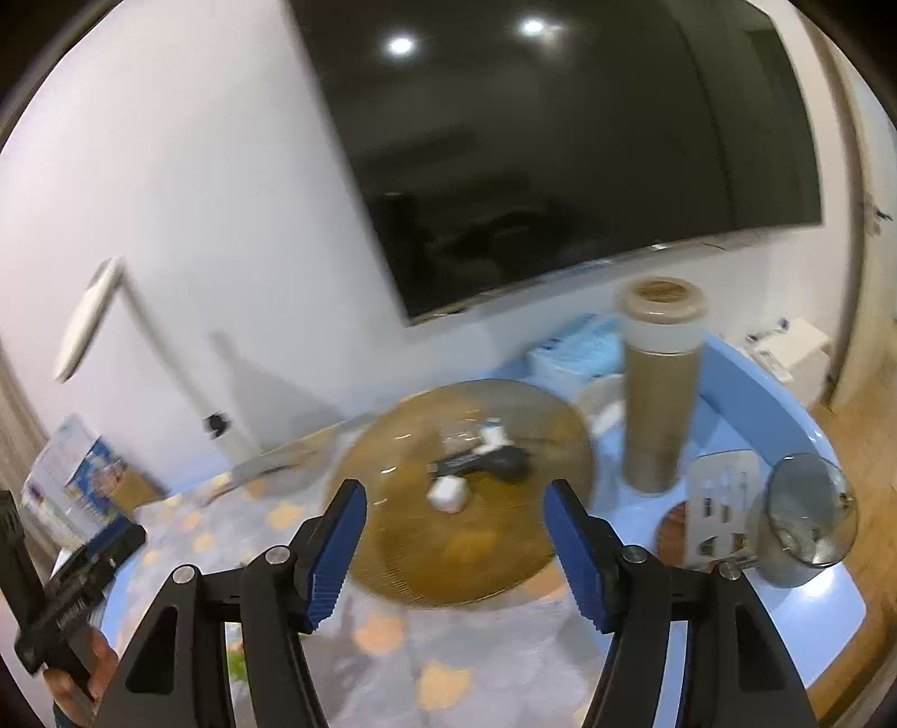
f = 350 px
**Question:** Give a pixel on the tall tan lidded canister, and its distance along the optical axis in millimeters.
**Answer:** column 659, row 386, 223 mm

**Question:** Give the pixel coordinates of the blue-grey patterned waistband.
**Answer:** No blue-grey patterned waistband in this image.

**Question:** What's the camera depth reading for the small white cube charger? [millimeters]
**Answer:** Around 357 mm.

